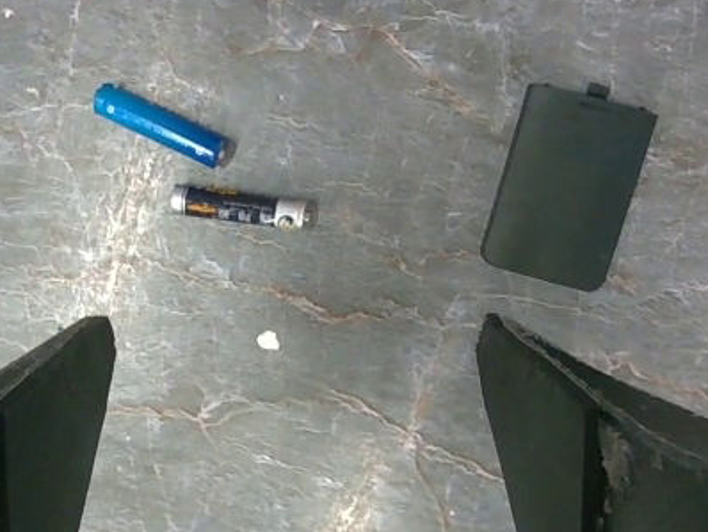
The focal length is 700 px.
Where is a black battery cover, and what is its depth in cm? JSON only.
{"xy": [571, 185], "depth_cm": 20.7}
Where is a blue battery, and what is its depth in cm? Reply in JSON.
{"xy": [160, 123], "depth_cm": 21.4}
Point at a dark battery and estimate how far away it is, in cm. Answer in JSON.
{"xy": [242, 205], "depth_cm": 21.3}
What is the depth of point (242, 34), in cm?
21.7
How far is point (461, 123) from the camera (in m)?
0.213
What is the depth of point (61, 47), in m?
0.224
